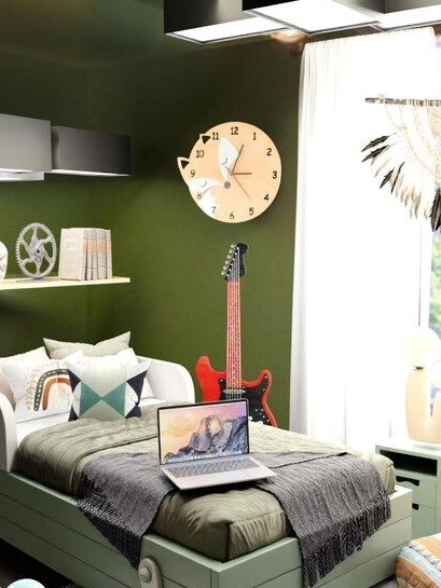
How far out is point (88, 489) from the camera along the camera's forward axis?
2.96m

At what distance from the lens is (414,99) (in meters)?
3.51

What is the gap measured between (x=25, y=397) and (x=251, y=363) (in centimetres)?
130

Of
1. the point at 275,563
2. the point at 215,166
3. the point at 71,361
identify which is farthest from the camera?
the point at 215,166

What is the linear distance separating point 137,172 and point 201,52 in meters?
0.81

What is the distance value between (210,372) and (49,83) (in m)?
1.96

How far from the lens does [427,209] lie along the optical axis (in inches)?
144

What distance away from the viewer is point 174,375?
4022 millimetres

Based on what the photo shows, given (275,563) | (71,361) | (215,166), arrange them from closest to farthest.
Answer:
(275,563)
(71,361)
(215,166)

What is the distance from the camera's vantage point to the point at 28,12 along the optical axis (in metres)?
3.74

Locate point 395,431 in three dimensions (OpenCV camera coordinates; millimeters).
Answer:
(891, 698, 3883)

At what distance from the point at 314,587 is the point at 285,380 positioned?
5.30 ft

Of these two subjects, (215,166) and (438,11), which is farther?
(215,166)

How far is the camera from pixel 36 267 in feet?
14.8

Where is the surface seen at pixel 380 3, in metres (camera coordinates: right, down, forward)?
(0.59, -1.07, 2.92)

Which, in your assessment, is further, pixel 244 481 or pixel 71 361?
pixel 71 361

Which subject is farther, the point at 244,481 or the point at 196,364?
the point at 196,364

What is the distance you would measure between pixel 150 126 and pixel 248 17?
173 cm

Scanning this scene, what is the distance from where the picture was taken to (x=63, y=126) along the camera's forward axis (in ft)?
14.3

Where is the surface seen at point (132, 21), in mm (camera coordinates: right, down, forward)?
(-436, -1346, 3958)

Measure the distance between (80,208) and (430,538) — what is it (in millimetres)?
2956

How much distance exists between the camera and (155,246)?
4752 millimetres

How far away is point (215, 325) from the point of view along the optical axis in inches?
177
